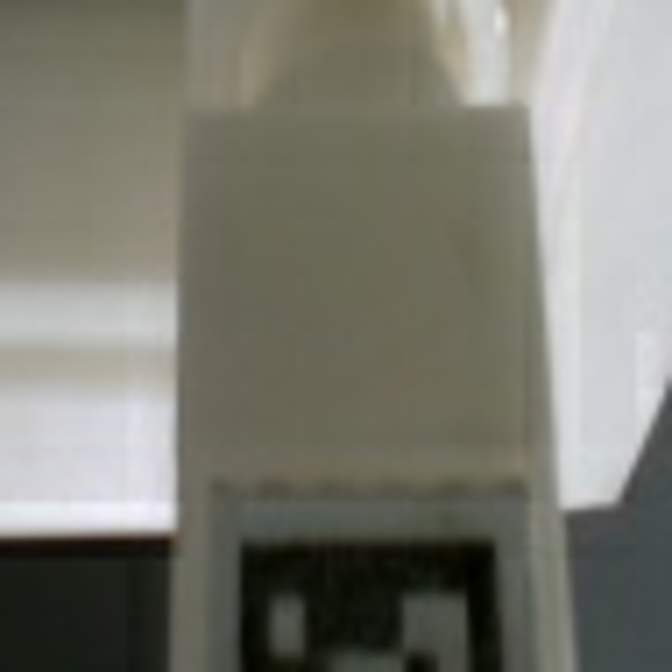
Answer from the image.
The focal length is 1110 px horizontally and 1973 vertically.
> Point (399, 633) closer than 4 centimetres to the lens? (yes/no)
no
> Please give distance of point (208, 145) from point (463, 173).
2.2 centimetres
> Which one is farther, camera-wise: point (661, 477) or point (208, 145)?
point (661, 477)
